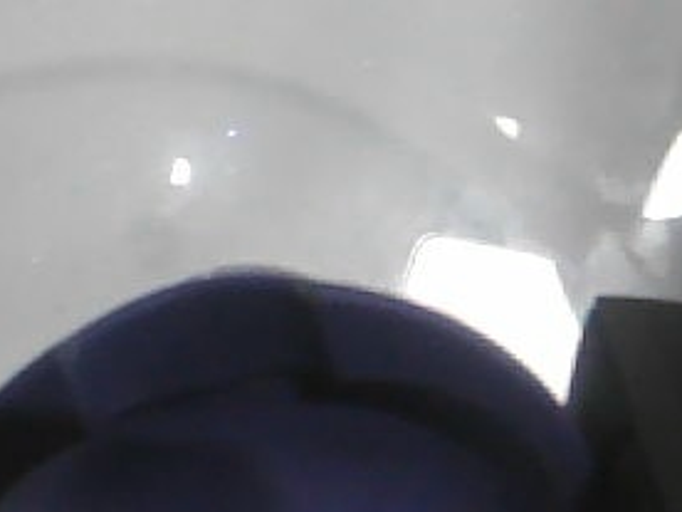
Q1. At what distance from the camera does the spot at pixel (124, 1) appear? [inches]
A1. approximately 9.3in

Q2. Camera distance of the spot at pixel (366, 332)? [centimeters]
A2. approximately 9.7cm

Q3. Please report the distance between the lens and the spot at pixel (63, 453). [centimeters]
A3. approximately 9.5cm

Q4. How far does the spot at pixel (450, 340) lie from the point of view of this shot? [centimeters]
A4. approximately 9.7cm

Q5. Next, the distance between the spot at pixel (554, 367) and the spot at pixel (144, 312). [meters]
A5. approximately 0.191m

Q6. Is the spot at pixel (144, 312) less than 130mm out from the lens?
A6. yes

